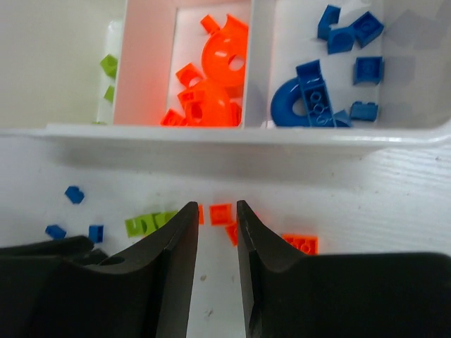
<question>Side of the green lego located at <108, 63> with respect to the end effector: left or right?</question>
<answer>left</answer>
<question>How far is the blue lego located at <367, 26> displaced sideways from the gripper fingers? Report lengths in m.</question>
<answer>right: 0.101 metres</answer>
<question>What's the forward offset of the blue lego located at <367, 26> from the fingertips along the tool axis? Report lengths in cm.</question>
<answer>around 11.2 centimetres</answer>
